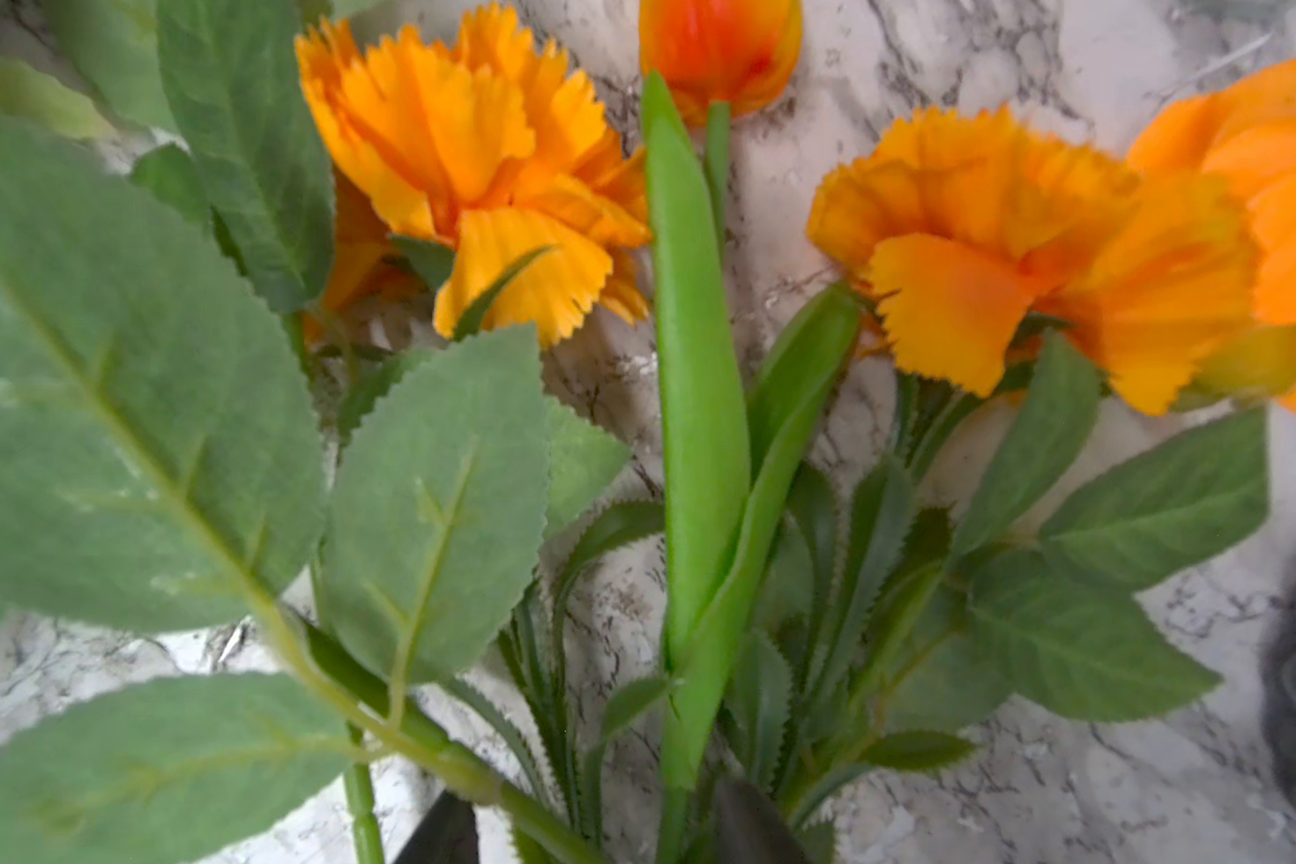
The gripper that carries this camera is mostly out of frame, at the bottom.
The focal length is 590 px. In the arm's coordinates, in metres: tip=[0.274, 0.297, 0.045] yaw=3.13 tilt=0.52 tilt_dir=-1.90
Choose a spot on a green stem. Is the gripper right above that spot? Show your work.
Green stem: pixel (359, 826)
Going straight down, the gripper lands at: (563, 755)
Offset right in the image ≈ -0.041 m
Offset up in the image ≈ -0.012 m
Image right, in the arm's axes = (cos(yaw), sin(yaw)) = (cos(3.13), sin(3.13)) = (-1.000, 0.012)
Image up, in the arm's axes = (-sin(yaw), cos(yaw)) = (-0.012, -1.000)
Move = offset right × image right + offset up × image up = -0.041 × (-1.000, 0.012) + (-0.012) × (-0.012, -1.000) = (0.041, 0.012) m
New position = tip + move = (0.274, 0.297) + (0.041, 0.012) = (0.315, 0.309) m
Length of the move = √(0.041² + 0.012²) = 0.043 m
Lined up (within 0.02 m)? 0.043 ≥ 0.02, so no
